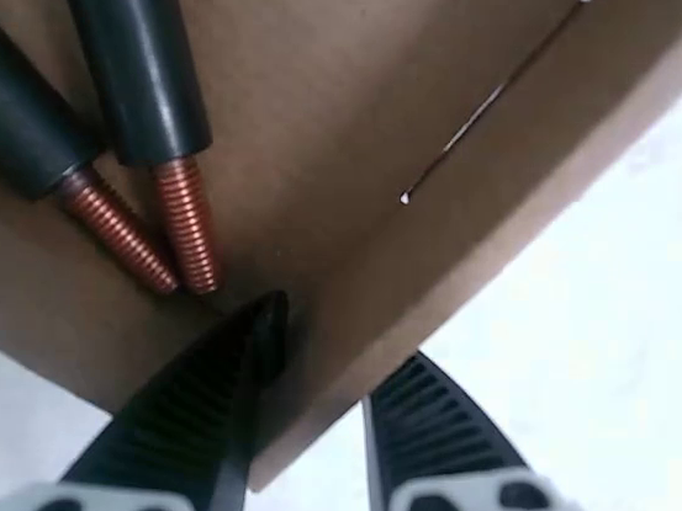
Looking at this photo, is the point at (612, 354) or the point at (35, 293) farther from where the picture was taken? the point at (612, 354)
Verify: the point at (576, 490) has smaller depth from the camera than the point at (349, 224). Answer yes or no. no
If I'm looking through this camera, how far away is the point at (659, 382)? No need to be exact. ~15 centimeters
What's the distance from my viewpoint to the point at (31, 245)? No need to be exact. ~12 centimeters
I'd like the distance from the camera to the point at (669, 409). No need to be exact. ~15 centimeters
